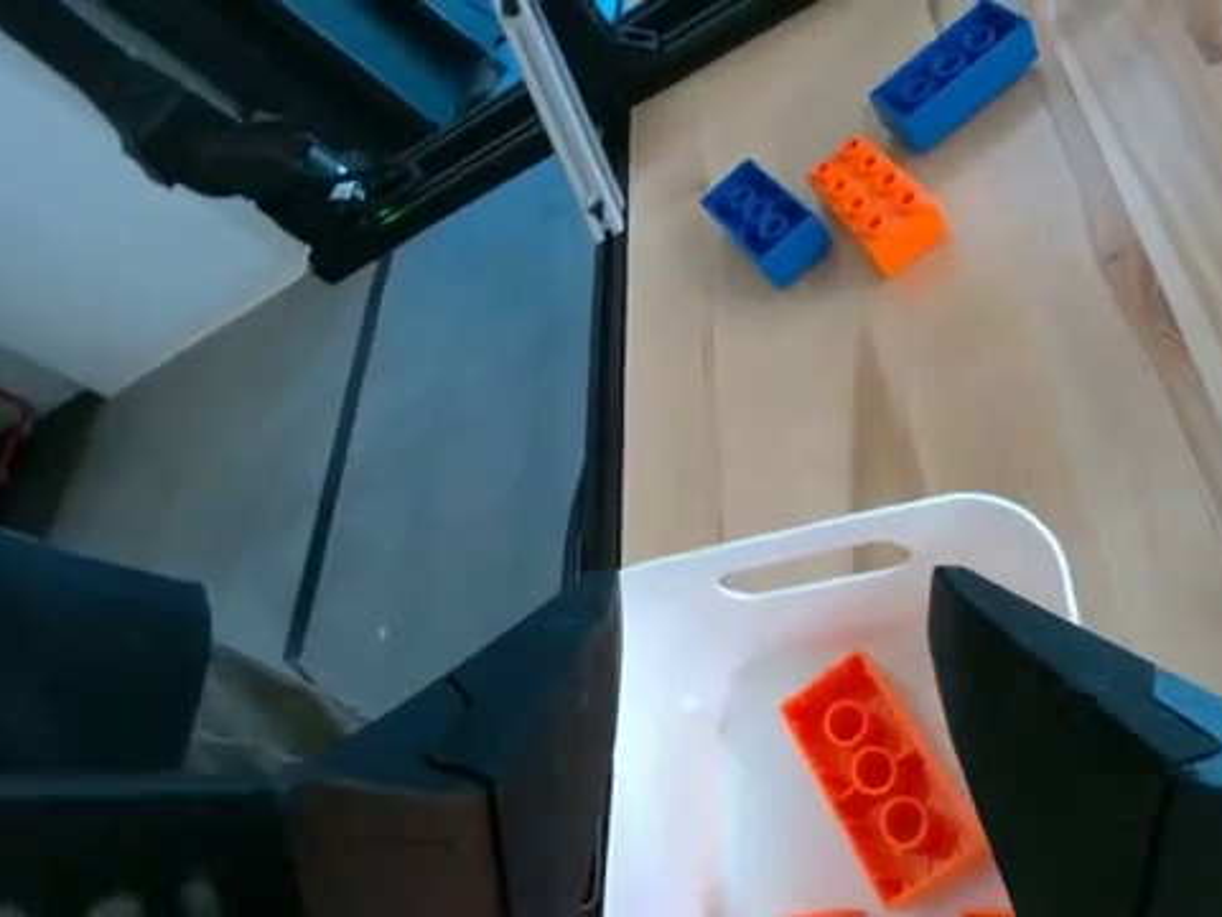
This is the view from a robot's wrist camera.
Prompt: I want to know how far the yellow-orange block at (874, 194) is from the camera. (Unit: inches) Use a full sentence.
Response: The range from the camera to the yellow-orange block at (874, 194) is 13.5 inches.

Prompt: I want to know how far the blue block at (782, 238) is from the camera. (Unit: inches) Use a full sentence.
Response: The range from the camera to the blue block at (782, 238) is 14.0 inches.

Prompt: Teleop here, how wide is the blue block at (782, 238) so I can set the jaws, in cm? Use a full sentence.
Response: The estimated width of the blue block at (782, 238) is 3.1 centimetres.

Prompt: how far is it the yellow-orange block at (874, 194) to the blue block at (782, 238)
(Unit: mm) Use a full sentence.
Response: distance from the yellow-orange block at (874, 194) to the blue block at (782, 238) is roughly 42 millimetres

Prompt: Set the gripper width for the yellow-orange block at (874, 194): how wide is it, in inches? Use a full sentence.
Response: A grasp on the yellow-orange block at (874, 194) requires a jaw opening of about 1.3 inches.

